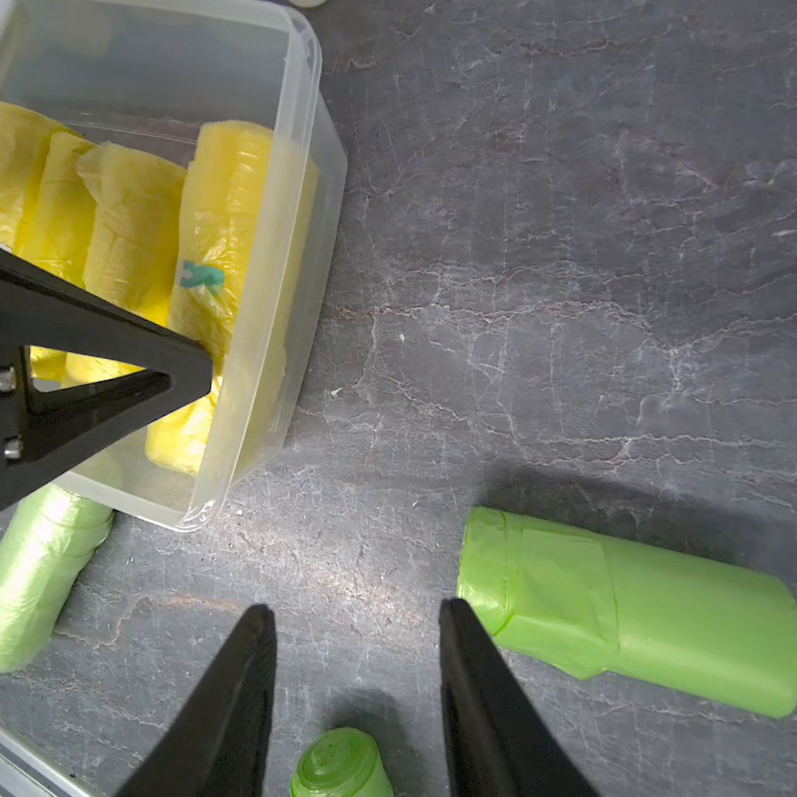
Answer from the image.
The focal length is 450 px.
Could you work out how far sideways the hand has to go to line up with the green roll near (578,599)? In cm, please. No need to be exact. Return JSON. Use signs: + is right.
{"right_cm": 9}
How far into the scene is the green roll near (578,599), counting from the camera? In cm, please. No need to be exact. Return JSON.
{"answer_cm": 18}
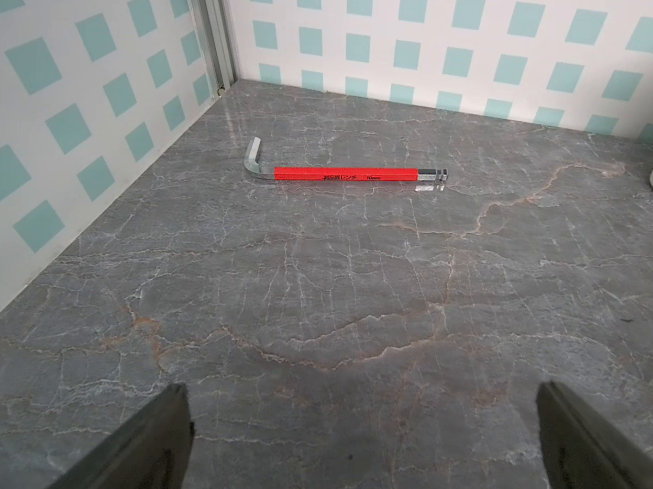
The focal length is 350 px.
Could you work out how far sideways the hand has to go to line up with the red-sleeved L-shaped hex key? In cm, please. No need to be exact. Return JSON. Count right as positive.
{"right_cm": -7}
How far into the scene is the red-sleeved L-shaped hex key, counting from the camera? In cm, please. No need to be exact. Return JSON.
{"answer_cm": 31}
